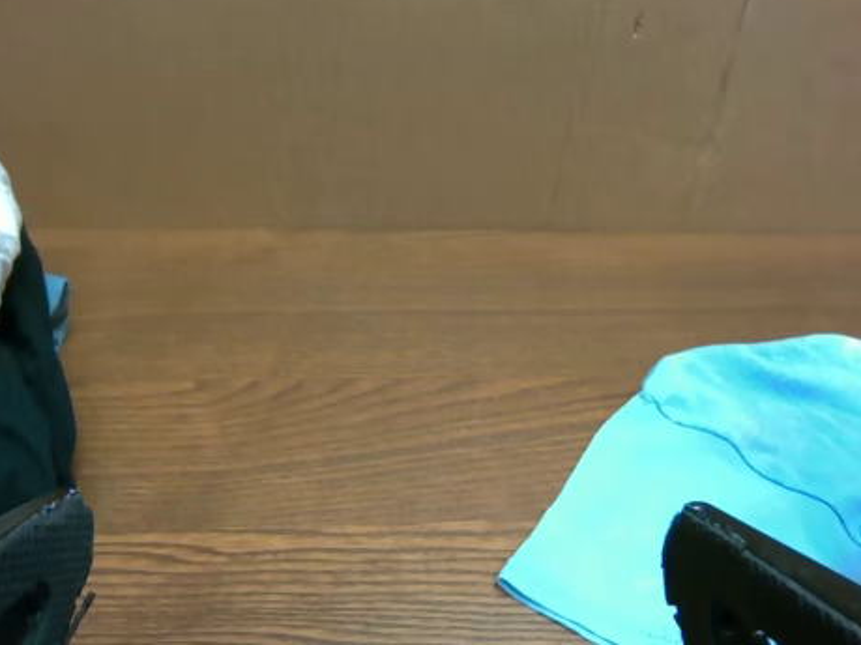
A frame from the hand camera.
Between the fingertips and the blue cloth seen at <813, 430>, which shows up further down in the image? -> In the image, the fingertips appear further down.
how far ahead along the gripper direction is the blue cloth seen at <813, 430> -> Close to 8.6 in.
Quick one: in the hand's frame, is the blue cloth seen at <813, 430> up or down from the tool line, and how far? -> It's 5.9 in down in the gripper's frame.
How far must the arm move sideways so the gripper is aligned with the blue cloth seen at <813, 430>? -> My estimate is 10.0 in to the right.
